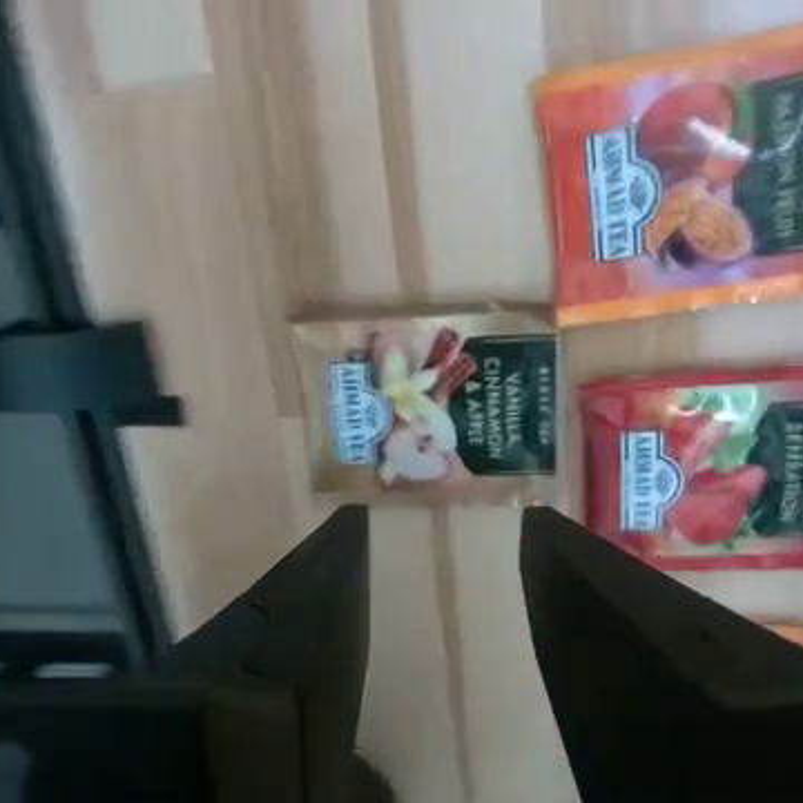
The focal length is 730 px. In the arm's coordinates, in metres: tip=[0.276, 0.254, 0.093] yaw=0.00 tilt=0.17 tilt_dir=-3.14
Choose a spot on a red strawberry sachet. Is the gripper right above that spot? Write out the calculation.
Red strawberry sachet: pixel (723, 447)
Going straight down, the gripper lands at: (478, 346)
Gap right in the image: about 0.070 m
Gap up in the image: about -0.026 m
Image right, in the arm's axes = (cos(yaw), sin(yaw)) = (cos(0.00), sin(0.00)) = (1.000, 0.000)
Image up, in the arm's axes = (-sin(yaw), cos(yaw)) = (0.000, 1.000)
Move = gap right * image right + gap up * image up = 0.070 * (1.000, 0.000) + (-0.026) * (0.000, 1.000) = (0.070, -0.026) m
New position = tip + move = (0.276, 0.254) + (0.070, -0.026) = (0.346, 0.228) m
Length of the move = sqrt(0.070^2 + (-0.026)^2) = 0.075 m
Lined up (within 0.02 m)? 0.075 >= 0.02, so no
